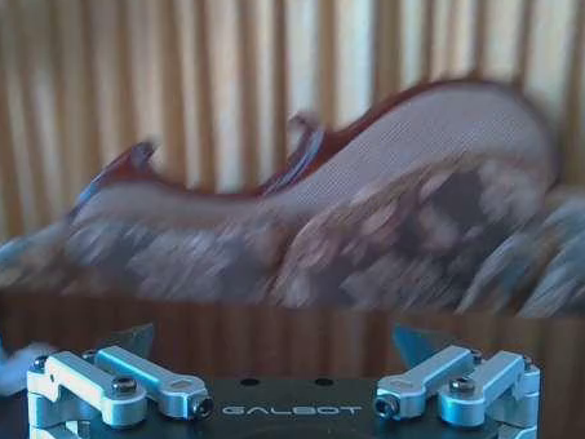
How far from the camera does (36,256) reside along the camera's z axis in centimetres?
150.0

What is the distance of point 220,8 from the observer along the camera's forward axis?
2144mm

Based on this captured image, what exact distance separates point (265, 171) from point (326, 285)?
95.6cm

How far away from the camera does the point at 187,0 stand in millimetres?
2151

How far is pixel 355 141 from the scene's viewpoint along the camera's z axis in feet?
5.570

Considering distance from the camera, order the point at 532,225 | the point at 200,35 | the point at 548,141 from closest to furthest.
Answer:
the point at 532,225 < the point at 548,141 < the point at 200,35

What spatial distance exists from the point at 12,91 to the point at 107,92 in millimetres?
490

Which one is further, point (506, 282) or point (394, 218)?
point (394, 218)

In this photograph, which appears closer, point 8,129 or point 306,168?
point 306,168

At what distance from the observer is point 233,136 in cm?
226.1

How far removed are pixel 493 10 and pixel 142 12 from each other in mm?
1475

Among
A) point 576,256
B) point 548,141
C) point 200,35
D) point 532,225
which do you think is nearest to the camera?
point 576,256

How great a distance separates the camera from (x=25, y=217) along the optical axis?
8.109 ft

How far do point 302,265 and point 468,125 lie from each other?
66.8 centimetres

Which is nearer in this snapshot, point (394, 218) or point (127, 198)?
point (394, 218)

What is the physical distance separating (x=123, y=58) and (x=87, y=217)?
2.876ft

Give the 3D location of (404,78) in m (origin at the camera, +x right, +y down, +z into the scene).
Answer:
(0.469, -0.596, 2.164)

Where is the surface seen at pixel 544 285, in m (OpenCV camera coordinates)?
(0.498, 0.132, 1.044)

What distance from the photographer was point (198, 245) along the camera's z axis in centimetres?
155.9

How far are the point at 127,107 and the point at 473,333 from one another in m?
2.124

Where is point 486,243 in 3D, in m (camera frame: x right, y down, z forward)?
(0.517, 0.064, 1.400)

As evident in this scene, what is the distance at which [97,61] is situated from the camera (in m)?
2.255

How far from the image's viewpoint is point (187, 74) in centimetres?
223.0
